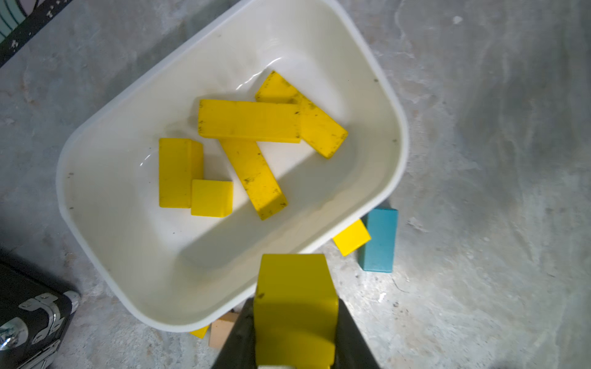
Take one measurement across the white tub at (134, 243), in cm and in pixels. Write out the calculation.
True span ≈ 25.2 cm
Edges: (90, 260), (373, 56)
Apparent span = √((373 − 90)² + (260 − 56)²) = 349 px
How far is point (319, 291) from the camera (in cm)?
7.5
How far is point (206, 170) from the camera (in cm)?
21.2
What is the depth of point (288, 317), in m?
0.073
